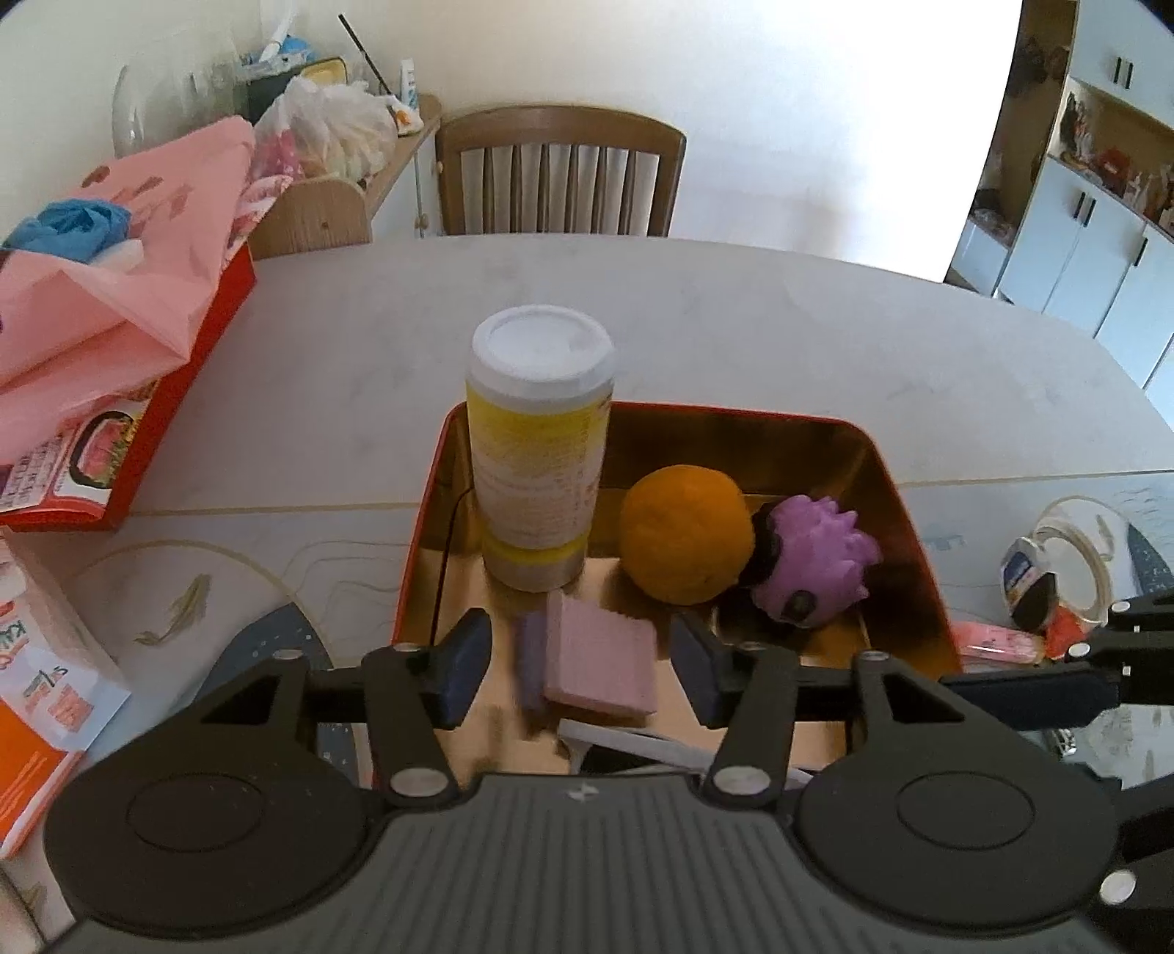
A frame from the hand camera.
<question>Which side of the white cap seen at (532, 352) needs a block so the purple spiky toy can't slide sideways into it, right or left, from the camera's view?
A) left B) right</question>
<answer>B) right</answer>
<question>Would pushing the white cap seen at (532, 352) to the right, as seen from the camera, move it toward the purple spiky toy?
A) yes B) no</question>
<answer>A) yes</answer>
